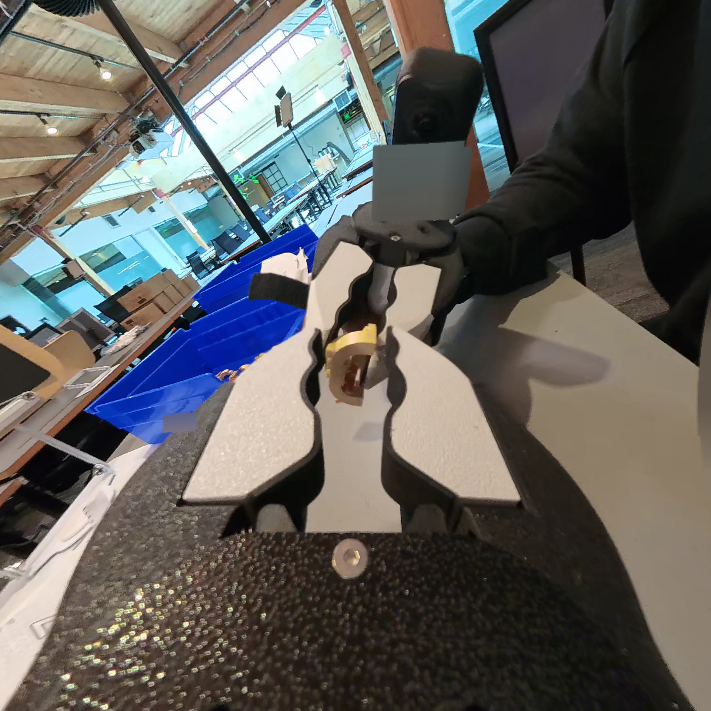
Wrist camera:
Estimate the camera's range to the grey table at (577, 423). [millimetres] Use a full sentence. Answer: The range from the camera to the grey table at (577, 423) is 196 millimetres.
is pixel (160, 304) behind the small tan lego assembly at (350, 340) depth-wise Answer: yes
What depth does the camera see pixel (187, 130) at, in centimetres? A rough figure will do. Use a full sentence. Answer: Pixel (187, 130) sits 123 centimetres from the camera.
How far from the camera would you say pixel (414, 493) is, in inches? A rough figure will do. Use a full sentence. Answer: The range from the camera to pixel (414, 493) is 3 inches.
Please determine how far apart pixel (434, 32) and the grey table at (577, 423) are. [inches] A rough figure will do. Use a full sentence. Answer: Pixel (434, 32) and the grey table at (577, 423) are 65 inches apart.
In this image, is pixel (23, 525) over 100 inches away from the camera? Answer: no
